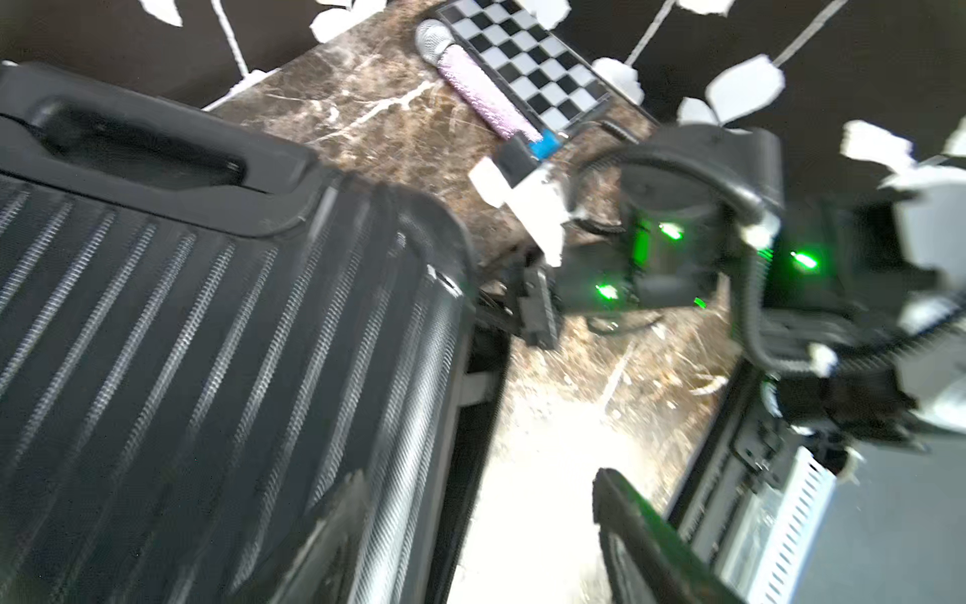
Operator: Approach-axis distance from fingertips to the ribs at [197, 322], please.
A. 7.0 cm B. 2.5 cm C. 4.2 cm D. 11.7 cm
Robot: A. 7.0 cm
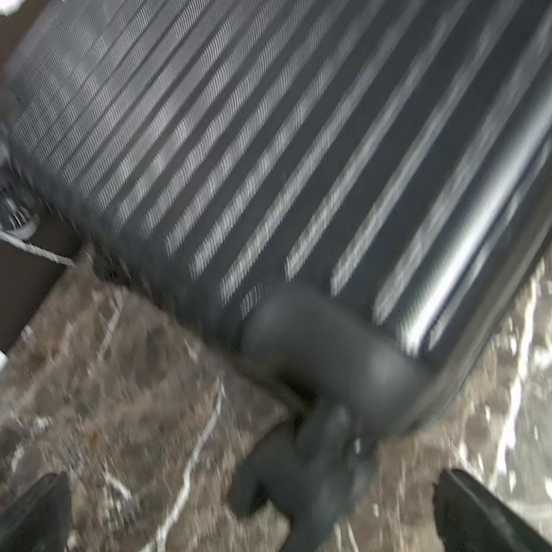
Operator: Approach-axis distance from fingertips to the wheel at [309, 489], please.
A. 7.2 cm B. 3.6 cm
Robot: B. 3.6 cm
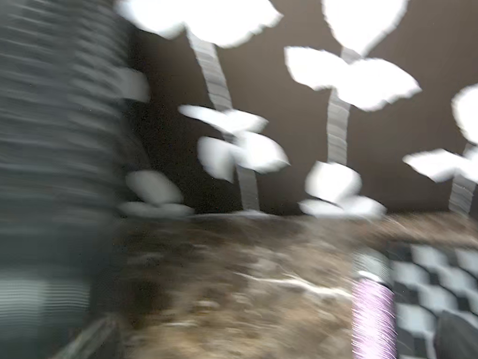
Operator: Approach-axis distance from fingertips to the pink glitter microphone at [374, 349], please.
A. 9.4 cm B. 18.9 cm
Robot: B. 18.9 cm
